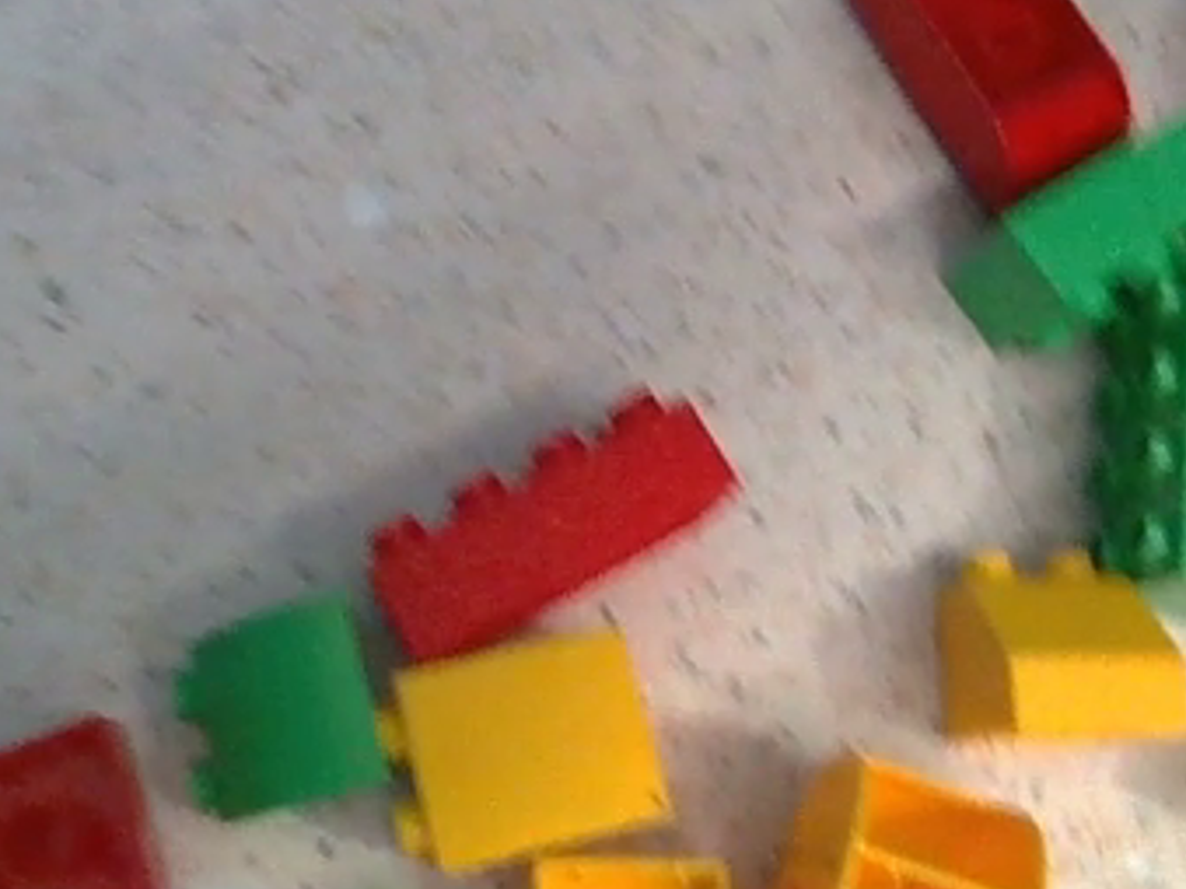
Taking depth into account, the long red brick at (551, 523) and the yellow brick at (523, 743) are 3.7 cm apart.
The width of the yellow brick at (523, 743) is 3.9 cm.
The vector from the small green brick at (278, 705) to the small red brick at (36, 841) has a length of 4.4 cm.
